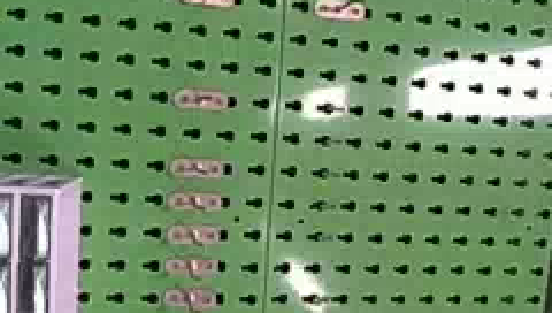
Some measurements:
Looking at this photo, what's the depth of the point at (212, 245)? ~74.0 cm
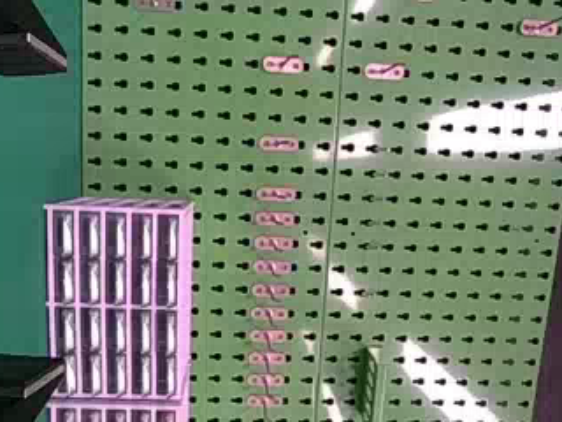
Looking at this photo, what's the depth of the point at (57, 278)? ~58.4 cm
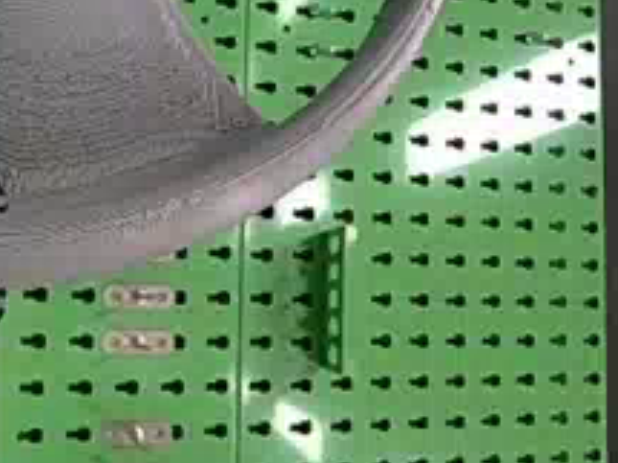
Looking at this photo, what's the depth of the point at (314, 404)? ~72.3 cm
